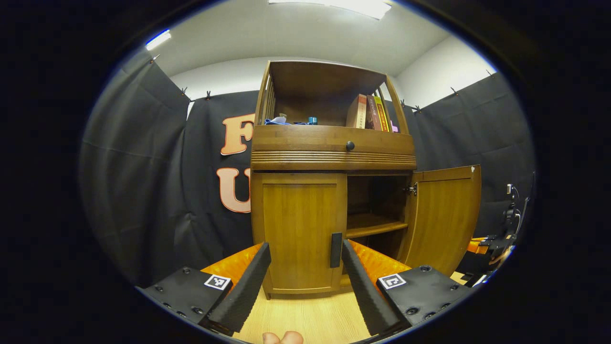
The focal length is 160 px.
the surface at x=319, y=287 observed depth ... 40.7 centimeters
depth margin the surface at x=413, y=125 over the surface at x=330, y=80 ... 31.2 centimeters
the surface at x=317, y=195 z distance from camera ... 43.2 centimeters
